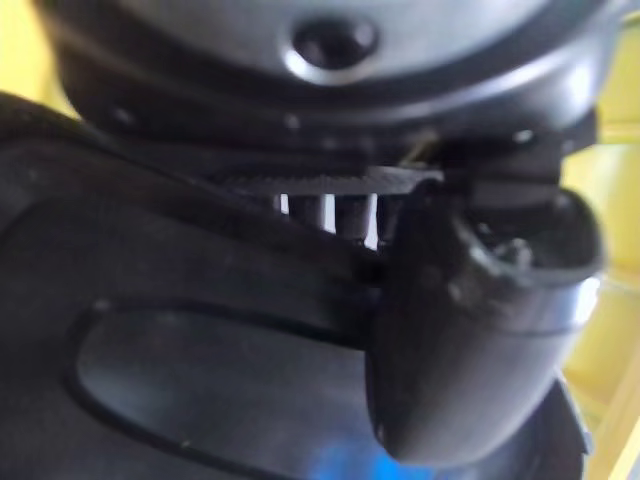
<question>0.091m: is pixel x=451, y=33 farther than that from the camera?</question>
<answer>No</answer>
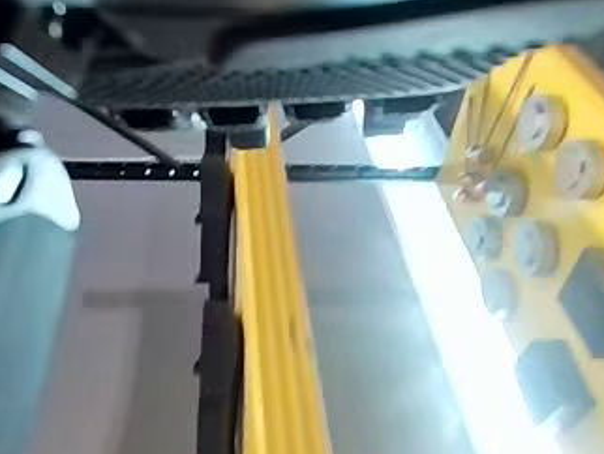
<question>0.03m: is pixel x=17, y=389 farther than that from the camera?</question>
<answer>Yes</answer>
